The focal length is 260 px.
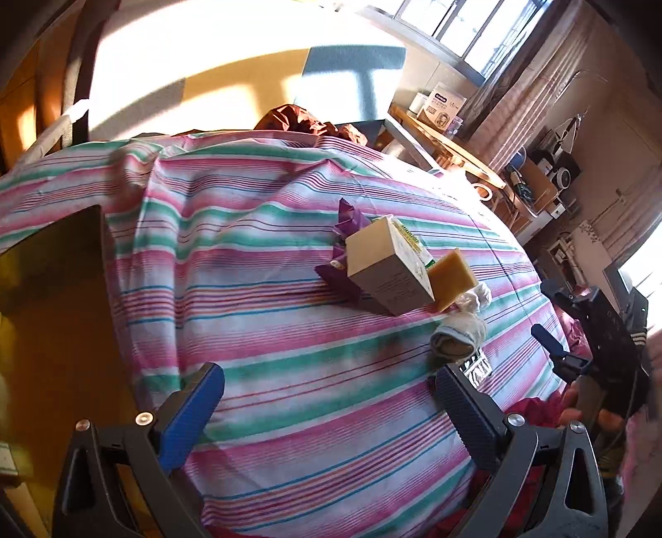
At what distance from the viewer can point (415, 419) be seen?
223mm

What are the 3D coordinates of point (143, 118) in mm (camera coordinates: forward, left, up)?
(521, 609, 561)

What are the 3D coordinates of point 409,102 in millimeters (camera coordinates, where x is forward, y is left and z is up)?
(1046, -433, 1013)

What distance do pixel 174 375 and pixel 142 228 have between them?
15.2 cm

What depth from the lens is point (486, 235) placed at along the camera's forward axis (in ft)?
1.782

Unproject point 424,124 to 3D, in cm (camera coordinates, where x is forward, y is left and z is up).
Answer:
(93.5, -44.0, 76.2)

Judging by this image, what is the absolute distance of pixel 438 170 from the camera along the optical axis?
2.192ft

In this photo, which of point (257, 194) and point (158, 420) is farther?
point (257, 194)

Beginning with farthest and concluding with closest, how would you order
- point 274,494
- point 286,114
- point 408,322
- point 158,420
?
point 286,114, point 408,322, point 274,494, point 158,420

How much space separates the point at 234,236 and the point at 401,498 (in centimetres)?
30.8

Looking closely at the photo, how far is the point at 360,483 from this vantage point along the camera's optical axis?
16.9 cm

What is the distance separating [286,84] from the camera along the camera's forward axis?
62.6 centimetres

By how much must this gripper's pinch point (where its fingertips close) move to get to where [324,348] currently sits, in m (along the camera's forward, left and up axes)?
(0.102, 0.004, -0.020)

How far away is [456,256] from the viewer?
11.38 inches

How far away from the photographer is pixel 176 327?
18.9cm

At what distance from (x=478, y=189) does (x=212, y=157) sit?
1.194 m

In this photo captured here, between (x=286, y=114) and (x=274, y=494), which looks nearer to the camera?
(x=274, y=494)

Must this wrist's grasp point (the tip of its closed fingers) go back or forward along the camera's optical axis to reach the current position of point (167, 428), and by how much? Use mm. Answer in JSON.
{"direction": "back", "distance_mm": 71}

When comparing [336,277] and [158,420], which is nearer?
[158,420]

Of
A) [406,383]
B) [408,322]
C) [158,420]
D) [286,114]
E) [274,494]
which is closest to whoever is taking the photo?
[158,420]

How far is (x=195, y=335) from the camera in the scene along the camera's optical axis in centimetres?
18.9

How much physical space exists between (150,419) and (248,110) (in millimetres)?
900

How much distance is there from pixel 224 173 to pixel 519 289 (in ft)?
2.091

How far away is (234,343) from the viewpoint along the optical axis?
20.0cm

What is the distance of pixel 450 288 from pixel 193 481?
342 mm

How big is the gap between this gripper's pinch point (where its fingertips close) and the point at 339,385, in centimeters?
10.1

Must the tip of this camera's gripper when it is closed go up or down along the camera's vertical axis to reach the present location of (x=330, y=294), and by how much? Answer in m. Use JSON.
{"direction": "up", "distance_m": 0.030}
